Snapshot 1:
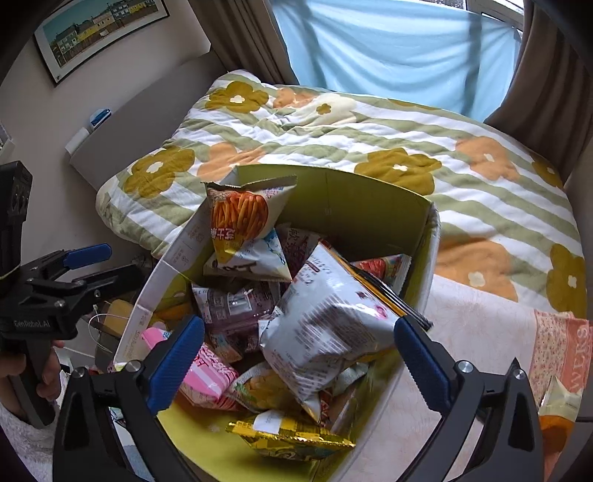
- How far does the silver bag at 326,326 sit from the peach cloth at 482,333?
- 25.1 centimeters
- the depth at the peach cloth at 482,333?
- 21.8 centimeters
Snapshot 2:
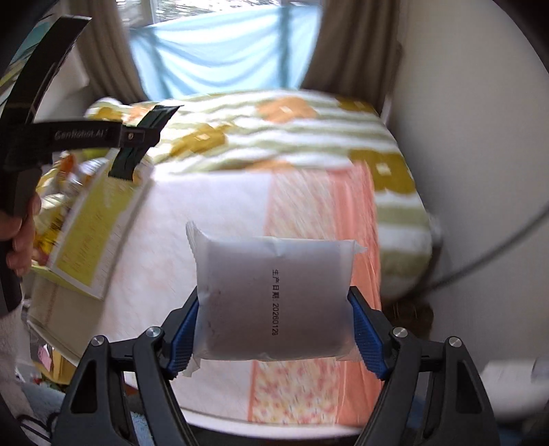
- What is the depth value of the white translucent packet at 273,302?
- 9.8 centimeters
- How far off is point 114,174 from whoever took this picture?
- 15.3 centimeters
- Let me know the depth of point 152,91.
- 118.1 centimeters
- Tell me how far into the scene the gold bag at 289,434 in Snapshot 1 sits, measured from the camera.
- 12.3 centimeters
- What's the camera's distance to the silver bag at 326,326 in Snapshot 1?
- 14.8 centimeters
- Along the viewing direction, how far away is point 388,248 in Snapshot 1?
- 25.6 centimeters
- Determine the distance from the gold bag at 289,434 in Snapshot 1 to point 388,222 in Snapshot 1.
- 22.2 centimeters
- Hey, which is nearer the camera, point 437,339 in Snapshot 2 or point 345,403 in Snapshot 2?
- point 345,403 in Snapshot 2
